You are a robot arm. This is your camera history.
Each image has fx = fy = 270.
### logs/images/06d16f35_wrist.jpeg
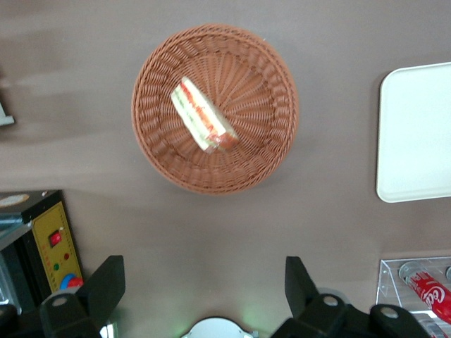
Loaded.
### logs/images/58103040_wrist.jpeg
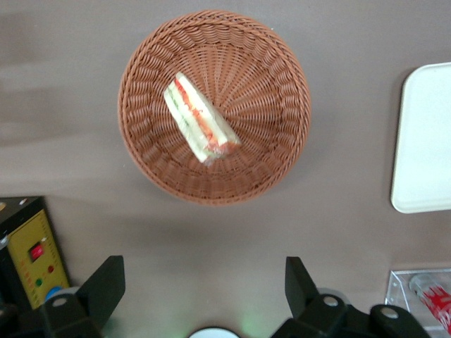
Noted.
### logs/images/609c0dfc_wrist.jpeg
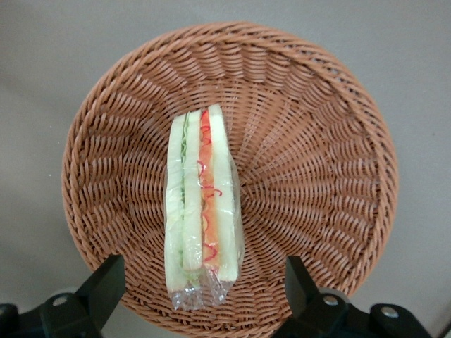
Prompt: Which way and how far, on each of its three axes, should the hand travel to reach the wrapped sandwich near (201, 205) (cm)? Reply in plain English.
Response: To get to the wrapped sandwich near (201, 205): 0.6 centimetres left, 2.4 centimetres up and 3.4 centimetres forward.

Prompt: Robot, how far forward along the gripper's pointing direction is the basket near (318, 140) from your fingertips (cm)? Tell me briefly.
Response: Looks like 11.2 centimetres.

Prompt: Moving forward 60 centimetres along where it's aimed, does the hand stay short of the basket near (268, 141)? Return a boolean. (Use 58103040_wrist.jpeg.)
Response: false

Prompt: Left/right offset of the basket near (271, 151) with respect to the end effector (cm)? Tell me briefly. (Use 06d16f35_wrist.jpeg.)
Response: About 9.6 centimetres right, I think.

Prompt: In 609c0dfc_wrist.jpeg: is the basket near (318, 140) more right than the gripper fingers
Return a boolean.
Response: true

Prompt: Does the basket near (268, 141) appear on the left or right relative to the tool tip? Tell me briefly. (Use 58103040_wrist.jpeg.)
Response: The answer is right.

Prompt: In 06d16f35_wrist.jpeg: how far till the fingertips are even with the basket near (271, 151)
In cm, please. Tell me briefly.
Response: Roughly 35.6 centimetres ahead of the tips.

